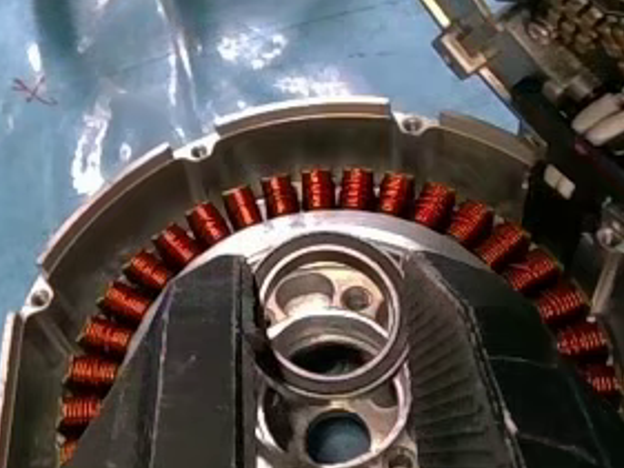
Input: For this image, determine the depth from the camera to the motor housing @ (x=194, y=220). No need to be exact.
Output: about 14 centimeters
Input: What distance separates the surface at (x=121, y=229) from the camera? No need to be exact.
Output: about 14 centimeters
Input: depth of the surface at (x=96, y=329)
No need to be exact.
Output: about 13 centimeters
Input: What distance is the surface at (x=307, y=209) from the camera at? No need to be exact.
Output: about 14 centimeters
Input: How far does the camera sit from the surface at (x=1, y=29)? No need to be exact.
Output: about 20 centimeters
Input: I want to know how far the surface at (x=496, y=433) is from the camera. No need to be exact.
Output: about 7 centimeters
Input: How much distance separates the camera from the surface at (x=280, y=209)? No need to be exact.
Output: about 13 centimeters
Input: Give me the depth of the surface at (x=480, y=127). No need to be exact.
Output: about 13 centimeters
